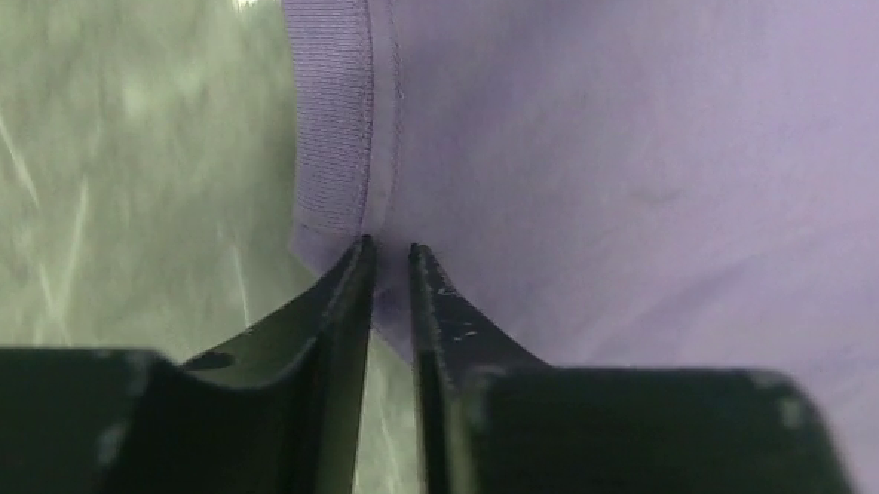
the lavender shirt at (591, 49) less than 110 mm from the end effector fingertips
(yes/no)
Yes.
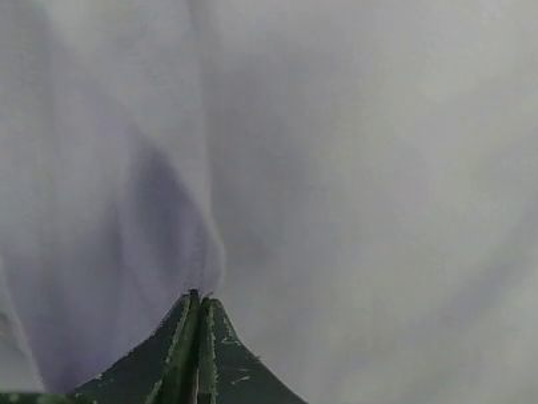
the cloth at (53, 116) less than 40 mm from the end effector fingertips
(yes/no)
No.
